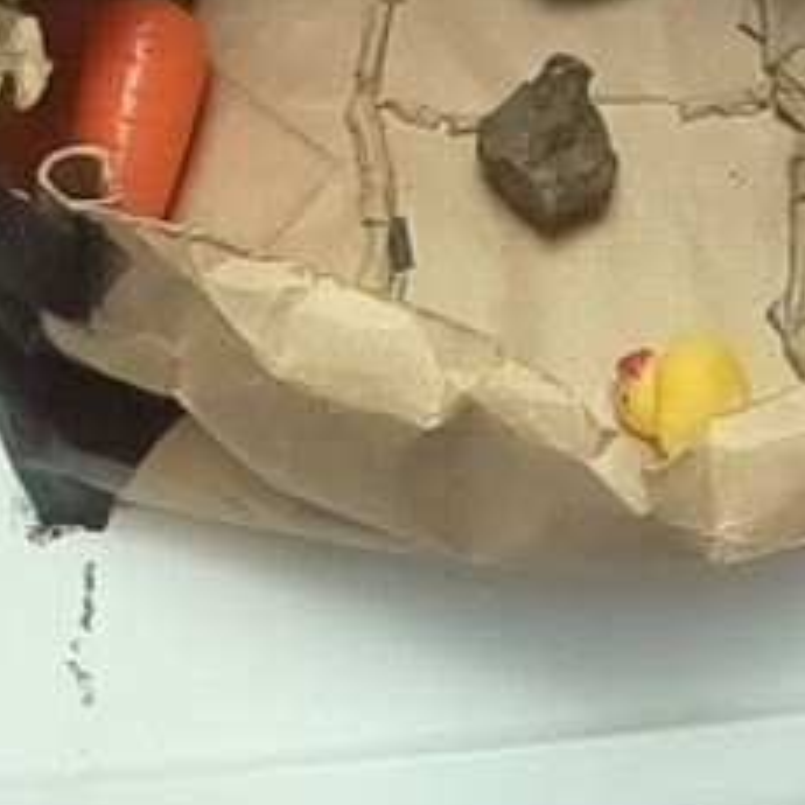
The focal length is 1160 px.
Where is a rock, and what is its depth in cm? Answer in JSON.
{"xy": [547, 155], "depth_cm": 28.7}
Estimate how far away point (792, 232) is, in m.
0.29
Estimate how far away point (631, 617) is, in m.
0.29
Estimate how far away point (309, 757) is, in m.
0.29
